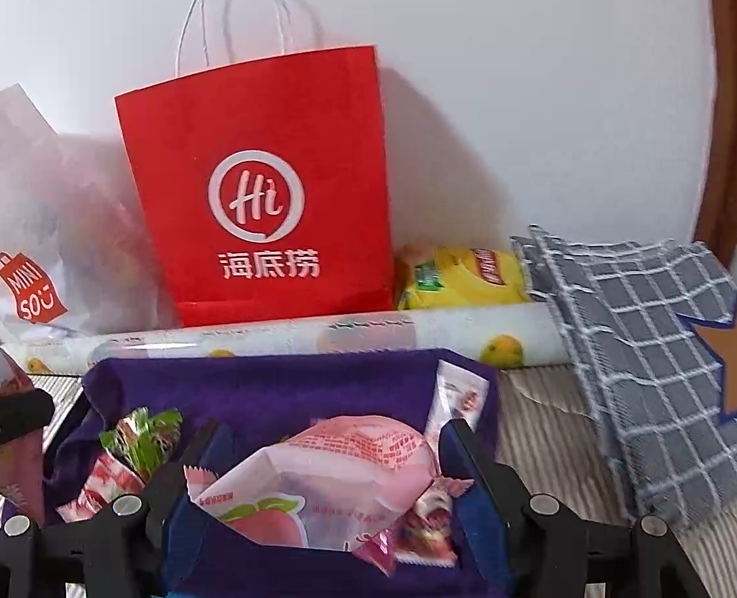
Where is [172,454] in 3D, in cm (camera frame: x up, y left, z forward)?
(-12.0, 15.0, 26.9)

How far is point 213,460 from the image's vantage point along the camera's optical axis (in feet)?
0.289

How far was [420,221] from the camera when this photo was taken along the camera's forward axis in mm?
453

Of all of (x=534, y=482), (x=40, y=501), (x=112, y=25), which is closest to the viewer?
(x=40, y=501)

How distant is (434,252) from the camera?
0.442 m

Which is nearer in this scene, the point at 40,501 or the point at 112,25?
the point at 40,501

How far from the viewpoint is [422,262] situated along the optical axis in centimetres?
42.0

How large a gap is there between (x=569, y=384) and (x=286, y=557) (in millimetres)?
277

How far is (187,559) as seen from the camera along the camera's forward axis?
2.51 inches

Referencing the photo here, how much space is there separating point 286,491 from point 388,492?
0.89 inches

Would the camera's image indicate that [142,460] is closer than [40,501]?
No

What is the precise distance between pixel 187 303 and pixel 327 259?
0.529 ft

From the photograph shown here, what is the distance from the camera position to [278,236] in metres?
0.343

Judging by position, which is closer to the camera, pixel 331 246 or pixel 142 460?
pixel 142 460

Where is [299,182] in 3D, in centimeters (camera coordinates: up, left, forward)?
(9.5, 5.5, 31.6)

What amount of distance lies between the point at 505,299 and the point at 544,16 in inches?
12.14

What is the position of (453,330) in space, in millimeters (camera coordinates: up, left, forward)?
(-26, -72, 339)

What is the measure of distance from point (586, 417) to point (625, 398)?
6.8cm

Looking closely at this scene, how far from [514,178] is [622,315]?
19.1 cm

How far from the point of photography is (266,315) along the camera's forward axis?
0.388 metres

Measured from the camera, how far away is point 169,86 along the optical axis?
10.51 inches

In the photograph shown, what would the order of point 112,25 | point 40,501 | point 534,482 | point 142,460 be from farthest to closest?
point 112,25
point 534,482
point 142,460
point 40,501

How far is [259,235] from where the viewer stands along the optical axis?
0.344 meters
